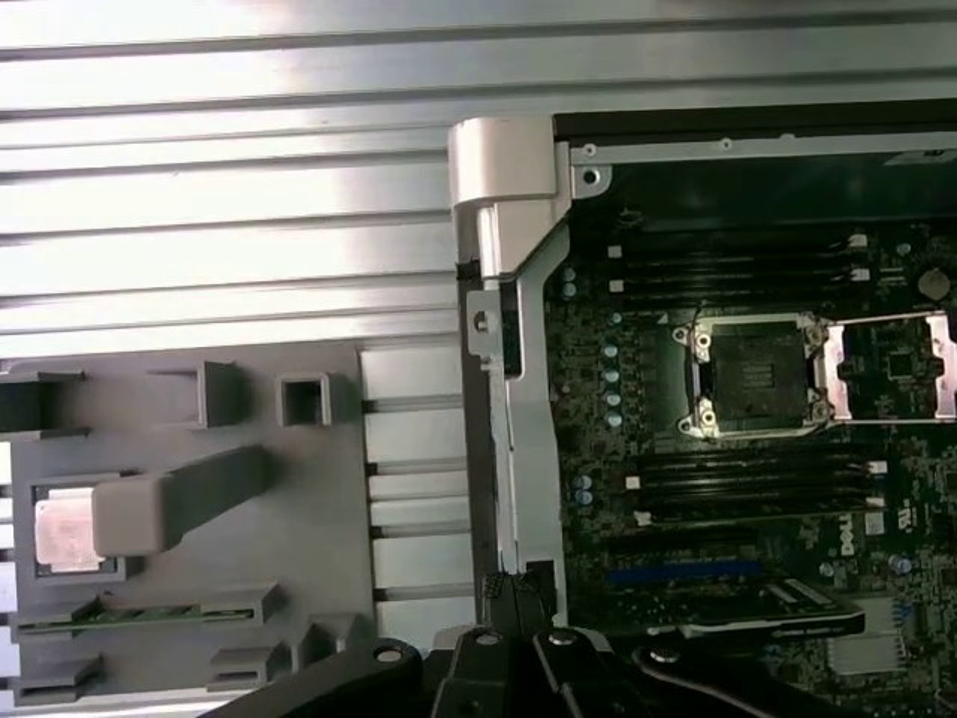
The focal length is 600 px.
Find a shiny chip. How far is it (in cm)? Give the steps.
Position in the image: (68, 527)
Edges: (66, 490), (71, 572)
Apparent span = √((71 − 66)² + (572 − 490)²) = 82 px
Actual span ≈ 4.9 cm
Depth = focal length × actual span ÷ apparent span = 600 × 4.9 ÷ 82 = 35.9 cm
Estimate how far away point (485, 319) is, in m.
0.23
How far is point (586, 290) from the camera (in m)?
0.36
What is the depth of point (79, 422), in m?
0.37
